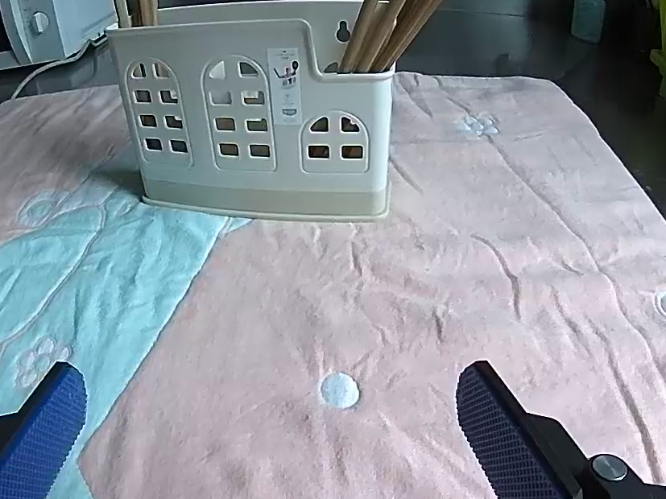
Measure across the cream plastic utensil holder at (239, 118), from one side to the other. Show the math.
Actual size ≈ 15.8 cm
Opposite edges: (250, 2), (250, 216)
Size in pixels = 216 - 2 = 214 px
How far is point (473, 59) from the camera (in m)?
0.69
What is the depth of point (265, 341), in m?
0.27
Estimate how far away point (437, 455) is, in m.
0.20
